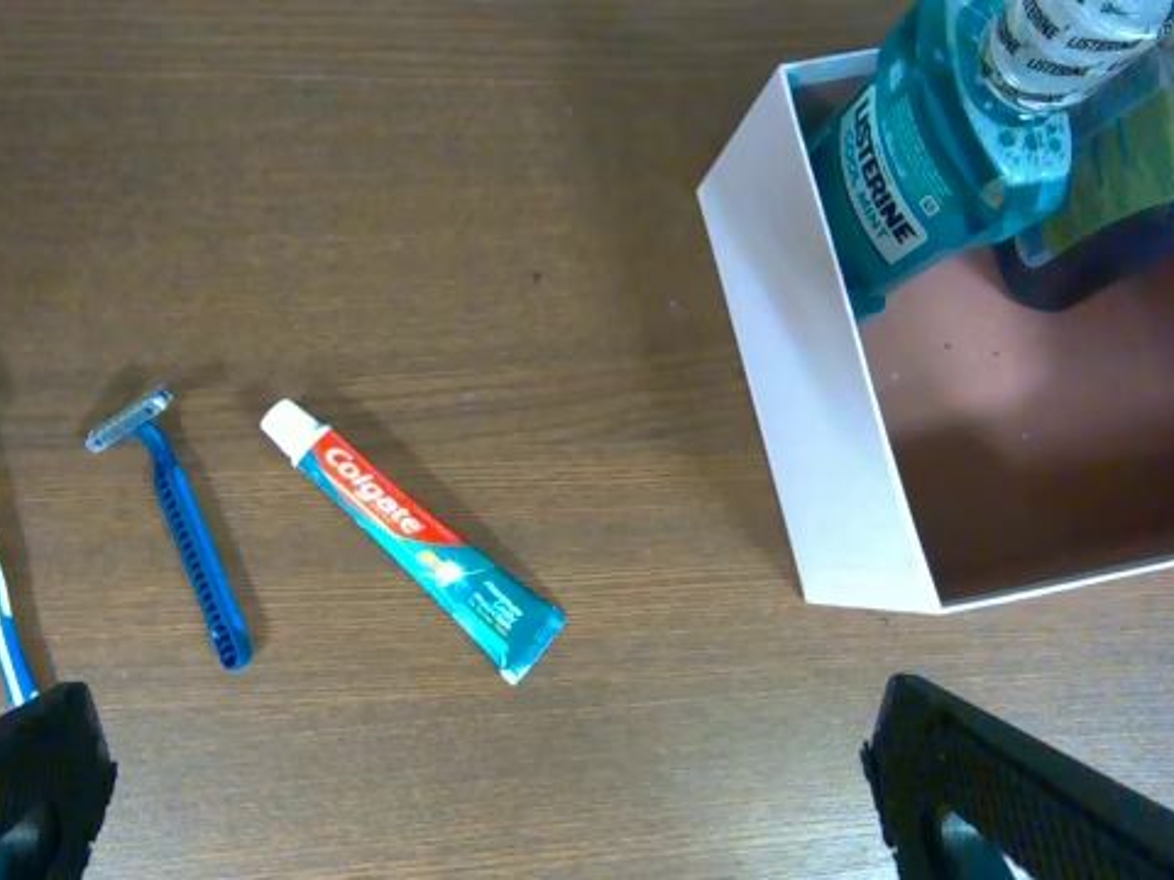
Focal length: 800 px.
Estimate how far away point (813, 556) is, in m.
0.317
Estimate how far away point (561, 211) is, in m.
0.356
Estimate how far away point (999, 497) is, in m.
0.344
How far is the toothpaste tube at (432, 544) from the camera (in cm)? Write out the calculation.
Physical span ≈ 14.2 cm
Opposite edges: (288, 401), (541, 653)
Span in pixels = √((541 - 288)² + (653 - 401)²) = 357 px
Depth = focal length · physical span / span in pixels = 800 · 14.2 / 357 = 31.8 cm
